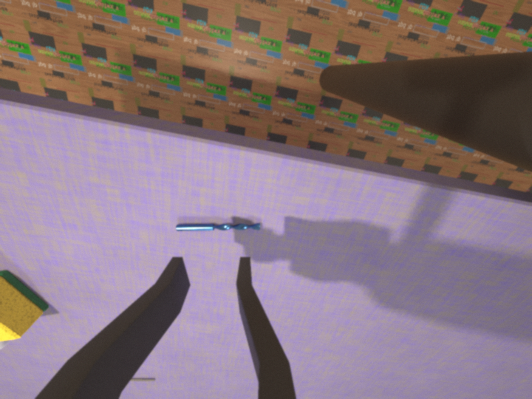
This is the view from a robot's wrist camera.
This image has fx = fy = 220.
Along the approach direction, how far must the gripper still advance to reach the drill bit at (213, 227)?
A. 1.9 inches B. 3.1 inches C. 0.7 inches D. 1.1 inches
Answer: A
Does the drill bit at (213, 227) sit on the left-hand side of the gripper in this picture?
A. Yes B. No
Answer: A
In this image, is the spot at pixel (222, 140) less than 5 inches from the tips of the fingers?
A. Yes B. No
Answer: A
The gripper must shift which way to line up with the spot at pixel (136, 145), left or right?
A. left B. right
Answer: A
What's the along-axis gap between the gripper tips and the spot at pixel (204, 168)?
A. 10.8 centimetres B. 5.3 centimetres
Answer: B
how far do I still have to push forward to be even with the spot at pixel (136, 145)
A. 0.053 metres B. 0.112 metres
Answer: A
